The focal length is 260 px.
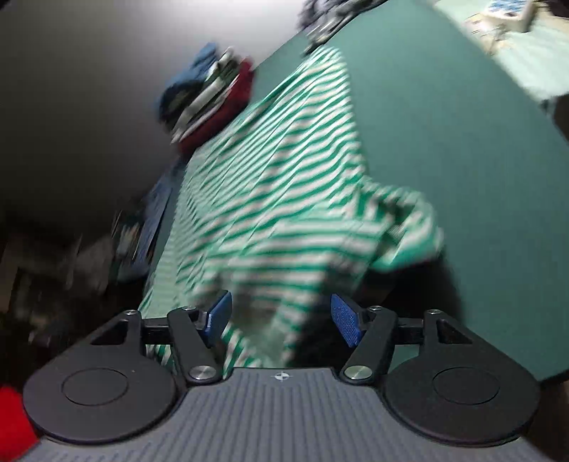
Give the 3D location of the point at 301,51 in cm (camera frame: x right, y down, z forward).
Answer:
(4.5, -40.0, 49.7)

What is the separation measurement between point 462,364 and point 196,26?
0.832 m

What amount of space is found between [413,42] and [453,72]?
10.3cm

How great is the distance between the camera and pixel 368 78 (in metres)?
0.302

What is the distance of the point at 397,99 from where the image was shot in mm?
253

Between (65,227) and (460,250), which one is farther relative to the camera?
(65,227)

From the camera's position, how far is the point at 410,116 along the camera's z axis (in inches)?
9.15

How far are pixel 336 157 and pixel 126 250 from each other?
941mm

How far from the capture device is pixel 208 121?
1.961 ft

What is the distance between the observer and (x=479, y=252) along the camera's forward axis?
14.8 cm

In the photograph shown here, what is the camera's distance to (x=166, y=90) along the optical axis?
0.531 metres

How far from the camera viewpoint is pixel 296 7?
1.672ft

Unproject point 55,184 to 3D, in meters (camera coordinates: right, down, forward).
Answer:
(-1.298, -0.255, 1.090)

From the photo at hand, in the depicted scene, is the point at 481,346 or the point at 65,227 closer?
the point at 481,346

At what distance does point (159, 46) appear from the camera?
58.8cm

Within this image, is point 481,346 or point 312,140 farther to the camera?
point 312,140

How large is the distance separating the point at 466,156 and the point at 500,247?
0.276 ft

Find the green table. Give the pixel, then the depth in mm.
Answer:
(444,149), 194 mm
